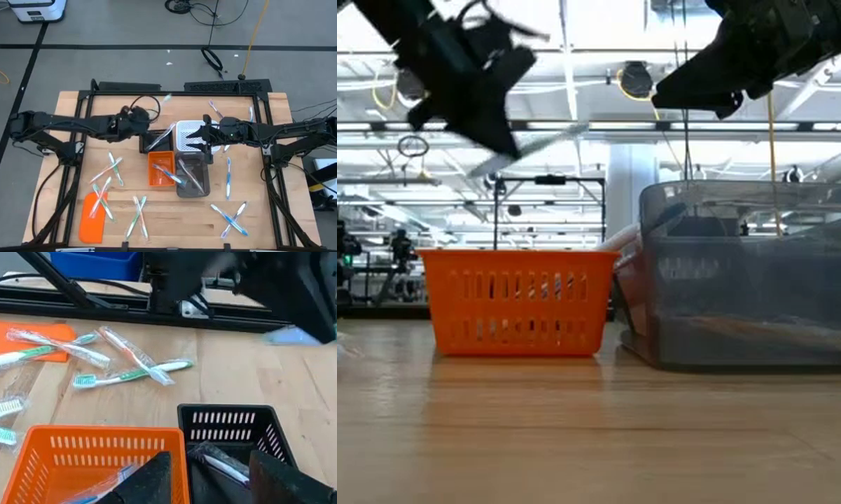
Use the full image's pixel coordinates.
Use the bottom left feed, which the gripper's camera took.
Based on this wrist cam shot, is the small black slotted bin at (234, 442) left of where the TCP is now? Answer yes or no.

no

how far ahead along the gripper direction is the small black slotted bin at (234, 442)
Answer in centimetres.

approximately 26 centimetres

